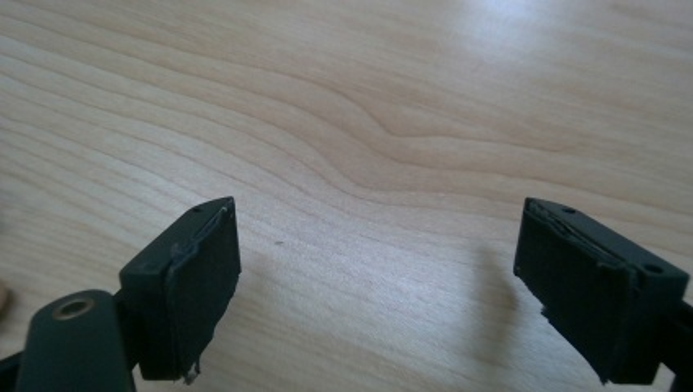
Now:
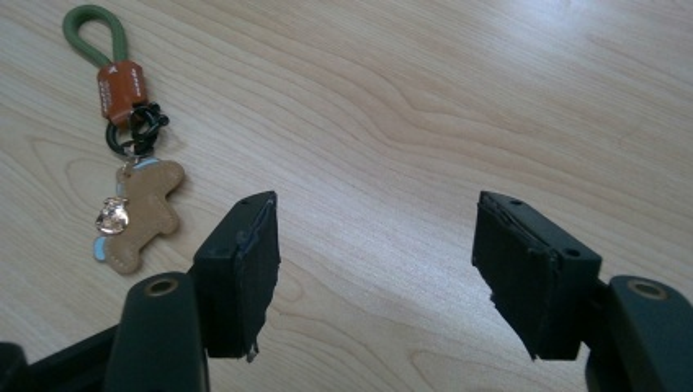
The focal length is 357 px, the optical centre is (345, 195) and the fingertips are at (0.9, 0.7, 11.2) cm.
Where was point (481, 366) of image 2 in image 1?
out of view
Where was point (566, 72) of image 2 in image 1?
[598, 56]
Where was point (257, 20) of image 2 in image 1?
[151, 35]
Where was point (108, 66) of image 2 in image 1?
out of view
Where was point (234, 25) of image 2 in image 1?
[117, 45]
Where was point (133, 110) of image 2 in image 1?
out of view
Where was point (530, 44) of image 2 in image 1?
[537, 25]
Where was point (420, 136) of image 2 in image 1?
[408, 175]
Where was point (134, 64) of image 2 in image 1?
out of view
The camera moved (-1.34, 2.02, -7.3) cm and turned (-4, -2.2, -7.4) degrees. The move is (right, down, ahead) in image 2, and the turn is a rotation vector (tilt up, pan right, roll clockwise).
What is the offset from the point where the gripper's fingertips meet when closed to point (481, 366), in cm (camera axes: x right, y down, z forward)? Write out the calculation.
Match in image 1: out of view, so can't triangulate
Estimated depth ~ 15.1 cm
Right of the camera = (x - centre x) * depth / focal length = (481 - 345) * 15.1 / 357 = 5.8 cm
Down from the camera = (y - centre y) * depth / focal length = (366 - 195) * 15.1 / 357 = 7.2 cm
Offset = (right, down, depth) - fingertips = (5.8, 7.2, 15.1) - (0.9, 0.7, 11.2) = (4.9, 6.5, 3.9) cm
Between the fingers? no
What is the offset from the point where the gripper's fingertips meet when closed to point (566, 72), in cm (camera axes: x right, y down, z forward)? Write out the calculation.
Match in image 1: (598, 56)
Lens distortion: small
With the camera's turn undone = (598, 56) rotated by (4, 2.2, 7.4) degrees = (645, 59)
Parallax in x = 645 - 566 = 79 px
Pixels from centre = 645 - 345 = 300 px
Depth = (focal length * move right - pixels from centre * move ahead) / parallax = (357 * (-1.34) - 300 * (-7.3)) / 79 = (-478.38 - (-2190)) / 79 = 1711.62 / 79 = 21.7 cm
Right of the camera = (x - centre x) * depth / focal length = (566 - 345) * 21.7 / 357 = 13.4 cm
Down from the camera = (y - centre y) * depth / focal length = (72 - 195) * 21.7 / 357 = -7.5 cm
Offset = (right, down, depth) - fingertips = (13.4, -7.5, 21.7) - (0.9, 0.7, 11.2) = (12.5, -8.2, 10.5) cm
Between the fingers? no
